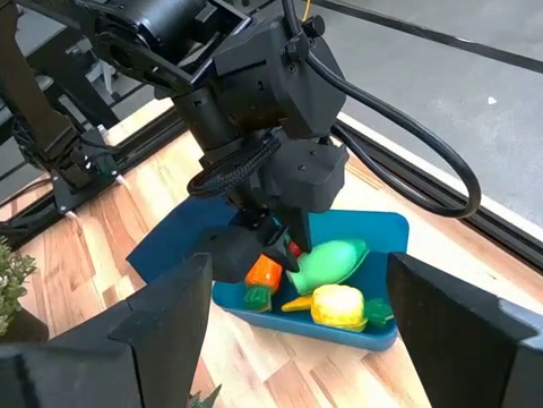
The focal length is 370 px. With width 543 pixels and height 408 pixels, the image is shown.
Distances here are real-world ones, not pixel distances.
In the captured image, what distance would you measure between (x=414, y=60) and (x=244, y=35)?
6.643ft

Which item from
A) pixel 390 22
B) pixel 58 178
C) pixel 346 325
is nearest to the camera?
pixel 346 325

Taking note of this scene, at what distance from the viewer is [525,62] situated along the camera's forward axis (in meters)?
1.712

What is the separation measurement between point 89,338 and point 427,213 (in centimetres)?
42.5

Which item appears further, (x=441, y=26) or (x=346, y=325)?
(x=441, y=26)

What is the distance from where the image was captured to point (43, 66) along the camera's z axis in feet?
3.047

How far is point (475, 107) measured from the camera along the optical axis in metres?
1.641

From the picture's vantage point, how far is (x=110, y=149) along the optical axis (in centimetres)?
69.1

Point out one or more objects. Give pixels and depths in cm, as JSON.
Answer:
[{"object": "tub", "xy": [380, 231], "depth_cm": 38.9}]

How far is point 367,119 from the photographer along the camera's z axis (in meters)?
1.794

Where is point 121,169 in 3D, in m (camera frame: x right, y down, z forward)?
(-0.277, -0.064, 0.676)

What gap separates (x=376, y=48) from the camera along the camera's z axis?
2152 millimetres

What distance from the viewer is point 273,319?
0.359 meters

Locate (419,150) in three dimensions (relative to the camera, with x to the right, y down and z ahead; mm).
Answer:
(638, -232, 1589)

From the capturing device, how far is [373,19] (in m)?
2.350

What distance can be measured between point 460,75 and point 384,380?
185.0 cm

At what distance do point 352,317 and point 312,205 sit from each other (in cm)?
12.6

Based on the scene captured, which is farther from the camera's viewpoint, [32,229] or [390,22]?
[390,22]
